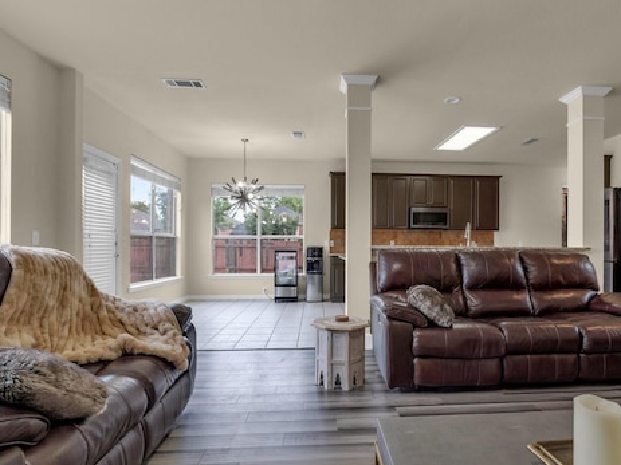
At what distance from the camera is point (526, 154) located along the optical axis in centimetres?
678

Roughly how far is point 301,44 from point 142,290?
4046 millimetres

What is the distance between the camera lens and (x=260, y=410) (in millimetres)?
2492

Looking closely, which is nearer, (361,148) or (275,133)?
(361,148)

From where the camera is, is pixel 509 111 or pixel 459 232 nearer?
pixel 509 111

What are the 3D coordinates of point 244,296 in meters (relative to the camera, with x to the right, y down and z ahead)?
(-1.25, 1.28, 7.60)

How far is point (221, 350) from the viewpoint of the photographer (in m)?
3.95

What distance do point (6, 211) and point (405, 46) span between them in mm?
3586

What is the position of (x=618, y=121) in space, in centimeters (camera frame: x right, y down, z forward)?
(430, -155, 495)

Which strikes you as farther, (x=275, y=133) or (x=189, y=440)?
(x=275, y=133)

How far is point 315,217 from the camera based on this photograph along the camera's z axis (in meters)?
7.67

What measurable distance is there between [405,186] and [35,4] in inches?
230

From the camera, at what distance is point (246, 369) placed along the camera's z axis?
334 cm

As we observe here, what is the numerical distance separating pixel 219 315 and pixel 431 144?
14.5 feet

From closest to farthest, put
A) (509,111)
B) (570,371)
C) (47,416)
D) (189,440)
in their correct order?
(47,416) → (189,440) → (570,371) → (509,111)

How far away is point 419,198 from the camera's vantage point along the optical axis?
731 centimetres

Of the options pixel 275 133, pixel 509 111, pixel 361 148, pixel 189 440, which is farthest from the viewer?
pixel 275 133

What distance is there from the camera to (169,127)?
5.86m

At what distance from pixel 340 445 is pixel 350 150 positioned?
2826 mm

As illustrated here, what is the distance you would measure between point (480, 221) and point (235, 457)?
670 cm

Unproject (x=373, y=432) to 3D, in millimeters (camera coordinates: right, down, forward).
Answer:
(372, 1158, 2134)

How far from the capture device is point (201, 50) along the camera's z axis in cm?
355

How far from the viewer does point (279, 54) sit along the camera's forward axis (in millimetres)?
3520
